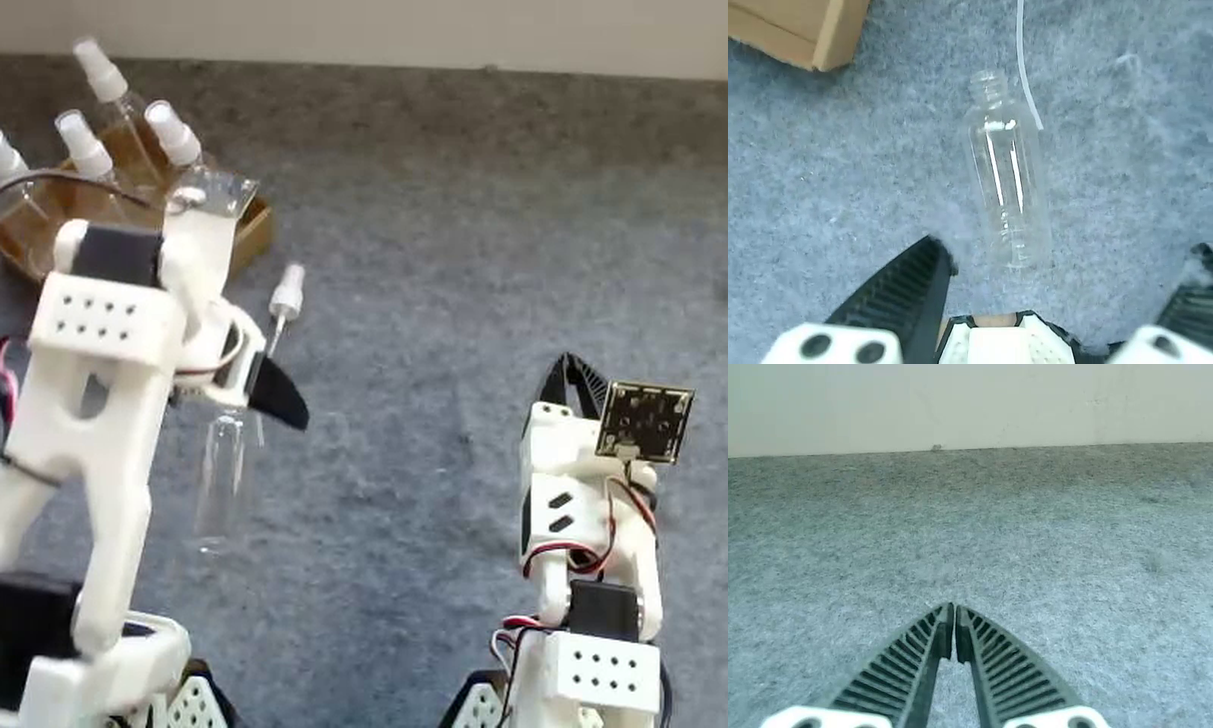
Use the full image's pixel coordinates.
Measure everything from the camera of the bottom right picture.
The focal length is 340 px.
(1) Of the pale wall at (970, 402) and the spot at (909, 552), which lies nearer to the camera?
Solution: the spot at (909, 552)
(2) What's the distance between the pale wall at (970, 402) and the spot at (1038, 622)?
Solution: 26.9 cm
(3) Estimate the true distance between the spot at (838, 505) and the spot at (924, 627).
Solution: 25.3 cm
(4) Say the depth of the spot at (1038, 622).
Solution: 23.2 cm
(5) Of the spot at (1052, 599) and the spot at (988, 462), which sits deeper in the scene?
Solution: the spot at (988, 462)
(6) Is distance camera to the spot at (1161, 592) smaller than 20 cm?
Solution: no
